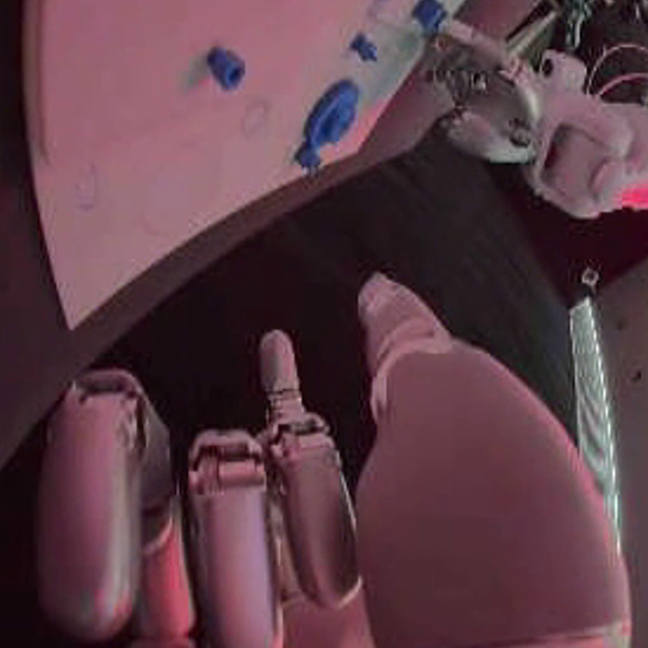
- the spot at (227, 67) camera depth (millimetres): 125
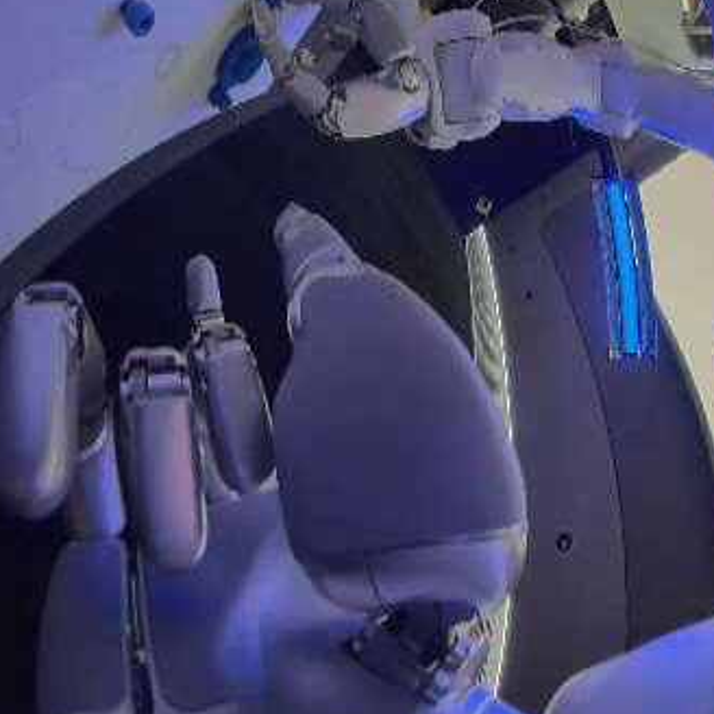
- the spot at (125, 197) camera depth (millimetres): 225
